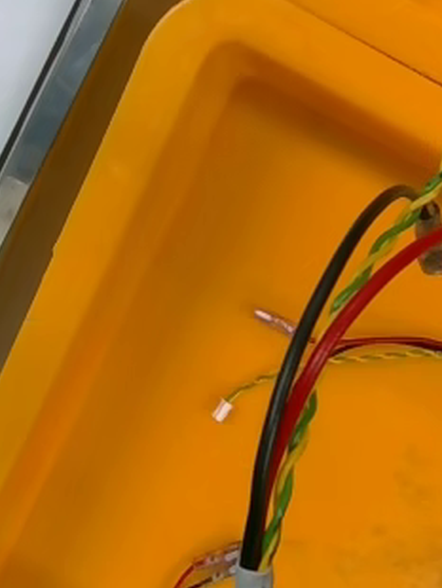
Which is nearer in depth, the surface at x=44, y=308 or the surface at x=239, y=482?
the surface at x=44, y=308
what depth is the surface at x=57, y=71 at
In cm, please.
25.5 centimetres
How far do you reckon the surface at x=92, y=564 is from the surface at x=44, y=308? In cm, please.
14.4 centimetres
Assess if the surface at x=92, y=564 is at a larger distance from the camera than the surface at x=365, y=203.
yes
Q: distance between the surface at x=365, y=203 and the surface at x=129, y=530? In cm, please.
16.6 centimetres
